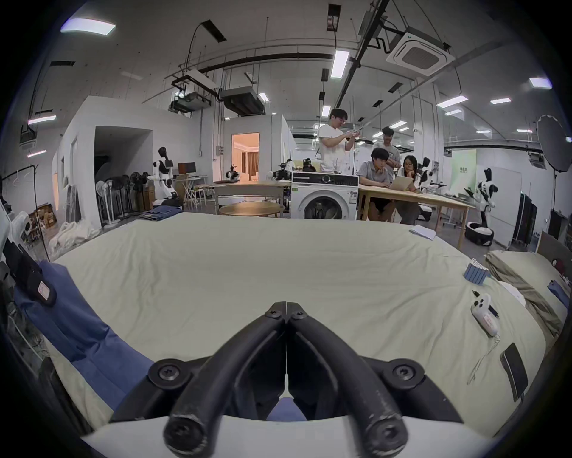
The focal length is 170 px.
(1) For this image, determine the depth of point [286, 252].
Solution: 56.8 centimetres.
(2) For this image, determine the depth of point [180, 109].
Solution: 413.9 centimetres.
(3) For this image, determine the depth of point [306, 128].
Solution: 767.5 centimetres.
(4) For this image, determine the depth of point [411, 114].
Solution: 441.8 centimetres.
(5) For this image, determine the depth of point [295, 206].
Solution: 146.9 centimetres.
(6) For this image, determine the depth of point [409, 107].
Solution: 435.0 centimetres.
